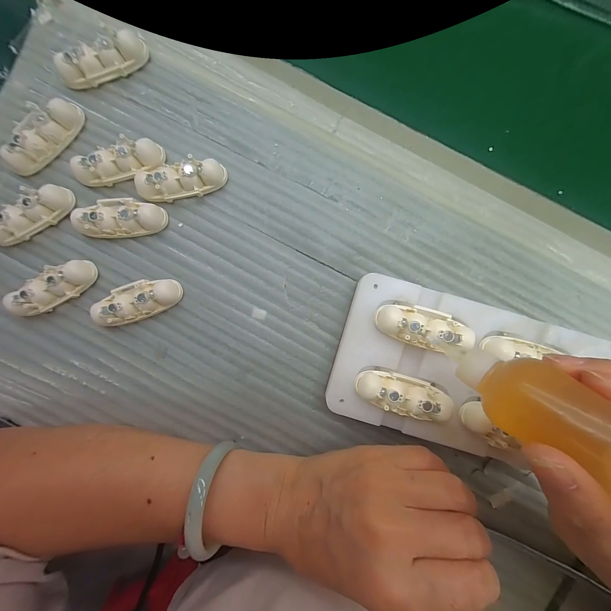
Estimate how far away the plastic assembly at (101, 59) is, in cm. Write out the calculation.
Edge pixels: (60, 76), (145, 43)
Real size ≈ 6.5 cm
Size in the image = sqrt((145 - 60)^2 + (76 - 43)^2) = 91 px
Focal length ≈ 270 px
Distance from the camera = focal length * real size / size in the image = 270 * 6.5 / 91 = 19.3 cm
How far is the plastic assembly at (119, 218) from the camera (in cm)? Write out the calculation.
Edge pixels: (70, 220), (168, 216)
Real size ≈ 7.1 cm
Size in the image = sqrt((168 - 70)^2 + (220 - 216)^2) = 98 px
Distance from the camera = focal length * real size / size in the image = 270 * 7.1 / 98 = 19.6 cm
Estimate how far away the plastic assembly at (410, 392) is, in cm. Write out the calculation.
Edge pixels: (355, 381), (453, 411)
Real size ≈ 6.7 cm
Size in the image = sqrt((453 - 355)^2 + (411 - 381)^2) = 102 px
Distance from the camera = focal length * real size / size in the image = 270 * 6.7 / 102 = 17.7 cm
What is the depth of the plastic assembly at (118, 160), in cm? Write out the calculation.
Edge pixels: (77, 180), (157, 143)
Real size ≈ 6.3 cm
Size in the image = sqrt((157 - 77)^2 + (180 - 143)^2) = 88 px
Distance from the camera = focal length * real size / size in the image = 270 * 6.3 / 88 = 19.3 cm
